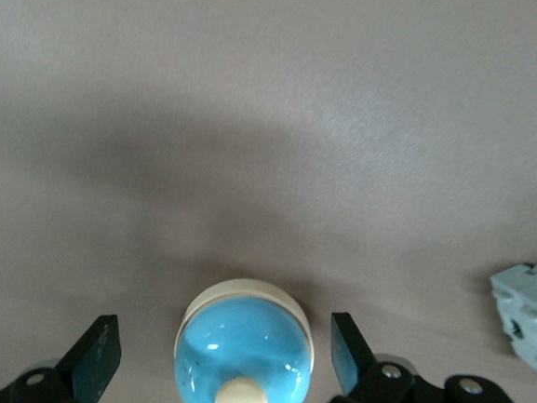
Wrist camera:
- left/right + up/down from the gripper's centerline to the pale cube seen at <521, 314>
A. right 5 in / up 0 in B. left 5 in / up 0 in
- A. right 5 in / up 0 in
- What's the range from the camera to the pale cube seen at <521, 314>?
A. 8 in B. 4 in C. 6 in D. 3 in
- C. 6 in
